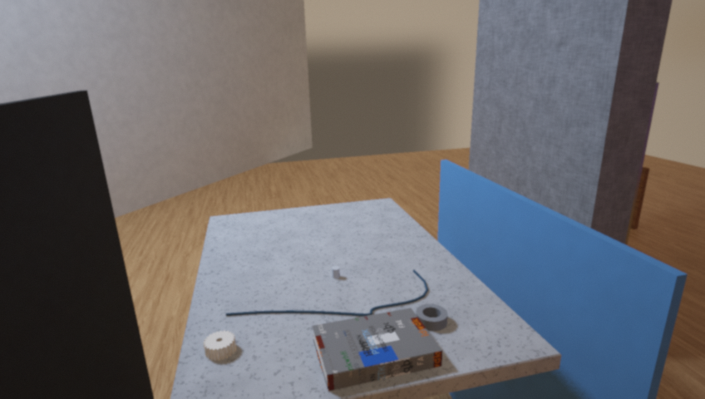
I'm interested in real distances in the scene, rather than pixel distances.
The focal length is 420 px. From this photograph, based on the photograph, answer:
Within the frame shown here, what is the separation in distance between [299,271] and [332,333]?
279 millimetres

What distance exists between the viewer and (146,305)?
85.16 inches

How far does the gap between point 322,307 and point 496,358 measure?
0.316 metres

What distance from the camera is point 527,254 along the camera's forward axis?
39.53 inches

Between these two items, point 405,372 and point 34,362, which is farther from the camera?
point 34,362

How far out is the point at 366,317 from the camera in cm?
70.6

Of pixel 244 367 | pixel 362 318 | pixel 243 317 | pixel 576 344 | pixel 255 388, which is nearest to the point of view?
pixel 255 388

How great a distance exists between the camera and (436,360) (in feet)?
2.049

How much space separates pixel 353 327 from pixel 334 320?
7.4 cm

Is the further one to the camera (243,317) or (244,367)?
(243,317)

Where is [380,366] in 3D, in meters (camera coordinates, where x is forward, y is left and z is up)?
(0.600, -0.040, -0.239)

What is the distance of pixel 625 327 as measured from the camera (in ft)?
2.453

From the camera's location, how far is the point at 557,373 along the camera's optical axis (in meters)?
0.941

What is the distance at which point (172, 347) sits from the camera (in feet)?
6.033

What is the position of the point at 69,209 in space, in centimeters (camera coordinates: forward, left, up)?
(93.2, 62.8, -2.3)

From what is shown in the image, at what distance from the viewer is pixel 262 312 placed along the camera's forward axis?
2.532 feet

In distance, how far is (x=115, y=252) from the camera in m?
1.200

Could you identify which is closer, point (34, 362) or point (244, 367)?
point (244, 367)

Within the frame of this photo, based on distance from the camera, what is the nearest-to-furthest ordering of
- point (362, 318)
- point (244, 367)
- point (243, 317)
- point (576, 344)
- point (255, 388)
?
point (255, 388)
point (244, 367)
point (362, 318)
point (243, 317)
point (576, 344)

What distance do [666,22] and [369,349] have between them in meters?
1.422

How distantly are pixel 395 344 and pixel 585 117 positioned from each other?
48.58 inches

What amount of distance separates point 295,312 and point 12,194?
1.730ft

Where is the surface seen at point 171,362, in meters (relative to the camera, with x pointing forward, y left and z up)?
(1.746, 0.751, -0.675)
